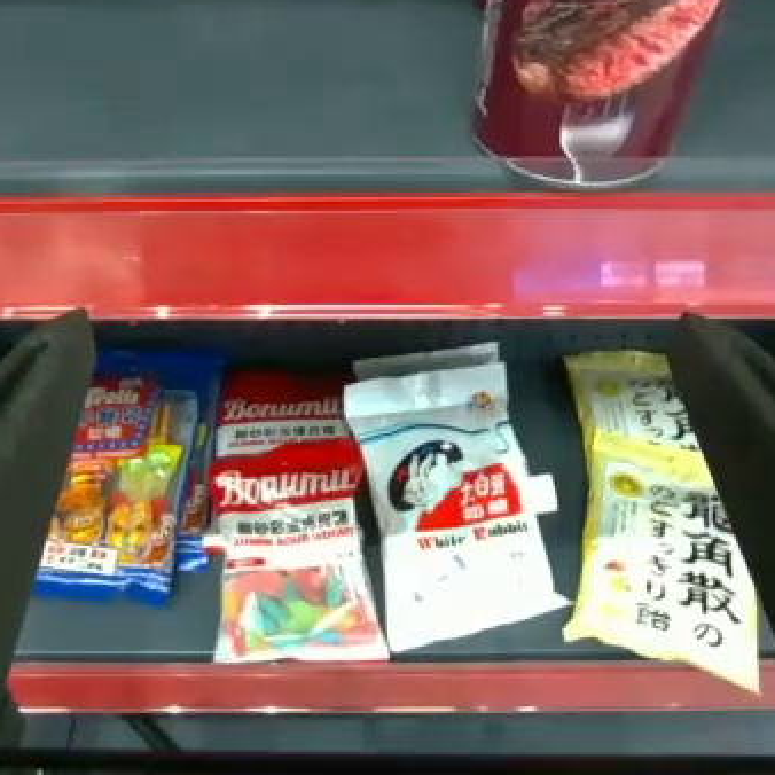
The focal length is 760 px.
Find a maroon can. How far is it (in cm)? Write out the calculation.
Position in the image: (588, 53)
Endpoints: (480, 68), (695, 68)
Apparent span = 695 - 480 = 215 px
Actual span ≈ 6.0 cm
Depth = focal length * actual span / apparent span = 760 * 6.0 / 215 = 21.2 cm
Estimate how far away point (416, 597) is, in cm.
56.2
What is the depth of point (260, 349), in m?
0.716
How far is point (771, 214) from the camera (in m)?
0.241
